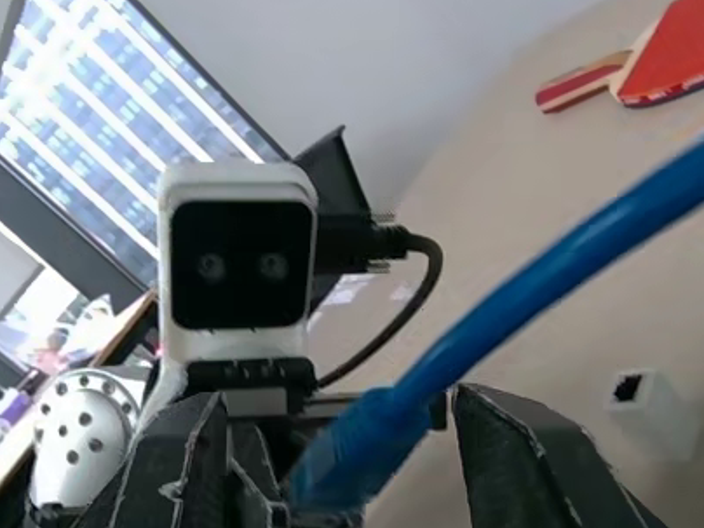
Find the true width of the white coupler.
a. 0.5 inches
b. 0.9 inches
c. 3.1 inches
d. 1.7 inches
b
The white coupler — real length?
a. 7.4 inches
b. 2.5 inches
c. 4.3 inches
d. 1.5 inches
d
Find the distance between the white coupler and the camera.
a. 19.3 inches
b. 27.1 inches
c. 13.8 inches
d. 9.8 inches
d
